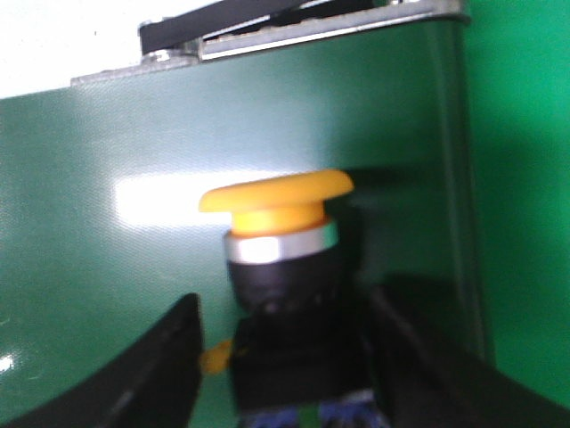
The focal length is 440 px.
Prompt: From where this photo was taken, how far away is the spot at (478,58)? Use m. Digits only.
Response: 0.190

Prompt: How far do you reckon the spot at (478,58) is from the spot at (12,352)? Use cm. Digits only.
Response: 22.0

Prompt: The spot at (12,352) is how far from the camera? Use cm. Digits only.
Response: 16.4

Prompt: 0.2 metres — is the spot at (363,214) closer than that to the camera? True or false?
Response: True.

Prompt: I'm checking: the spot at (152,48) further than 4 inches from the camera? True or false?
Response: True.

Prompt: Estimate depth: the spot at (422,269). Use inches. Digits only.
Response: 5.2

